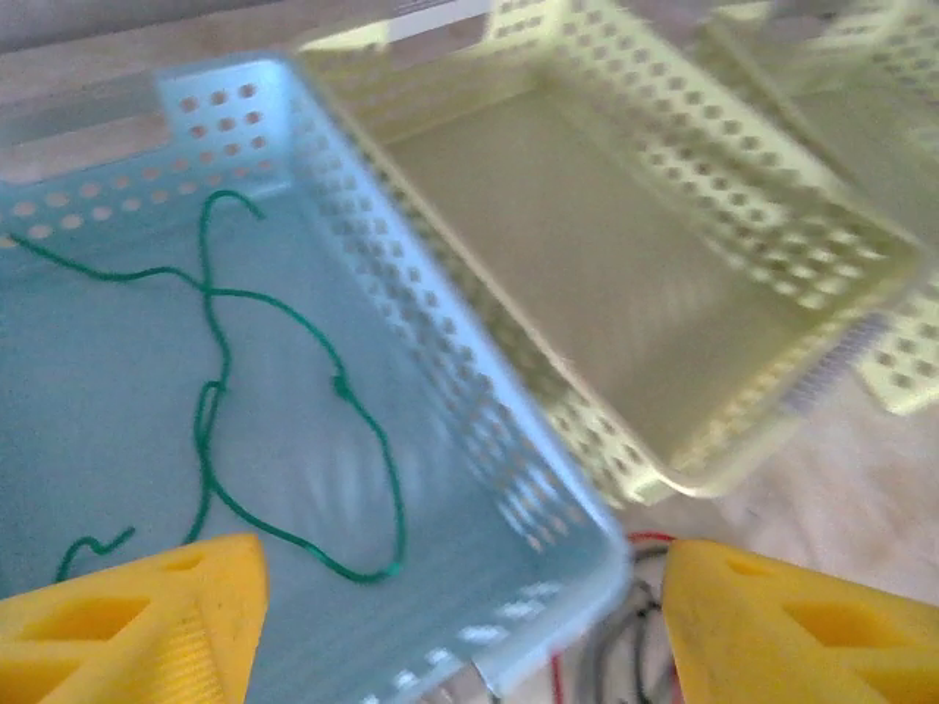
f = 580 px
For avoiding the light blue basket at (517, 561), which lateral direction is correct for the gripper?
left
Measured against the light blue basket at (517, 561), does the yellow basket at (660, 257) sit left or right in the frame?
right
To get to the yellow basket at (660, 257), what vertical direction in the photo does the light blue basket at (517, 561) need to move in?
up
